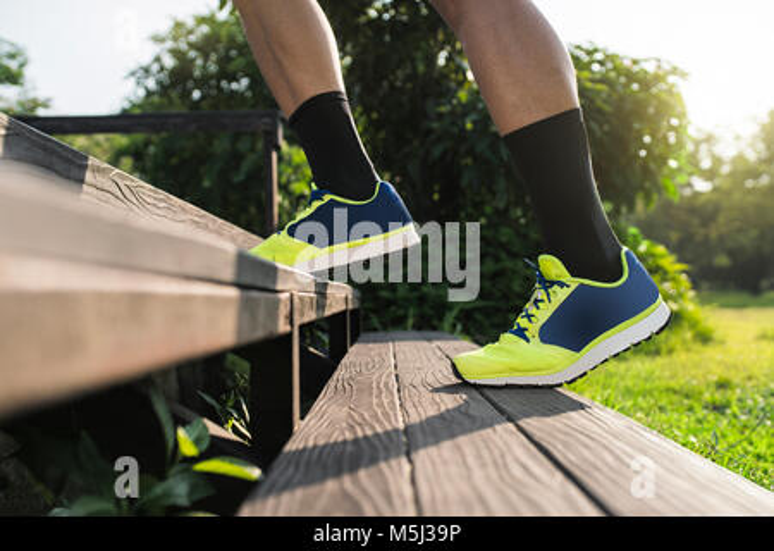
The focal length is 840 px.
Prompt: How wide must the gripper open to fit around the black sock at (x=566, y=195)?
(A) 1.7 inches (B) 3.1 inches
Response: B

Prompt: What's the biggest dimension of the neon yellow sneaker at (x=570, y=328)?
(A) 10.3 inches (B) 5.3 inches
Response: A

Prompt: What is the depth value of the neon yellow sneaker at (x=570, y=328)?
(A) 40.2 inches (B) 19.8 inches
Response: A

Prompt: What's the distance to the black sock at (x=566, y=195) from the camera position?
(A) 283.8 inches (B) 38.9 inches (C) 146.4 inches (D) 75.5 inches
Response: B

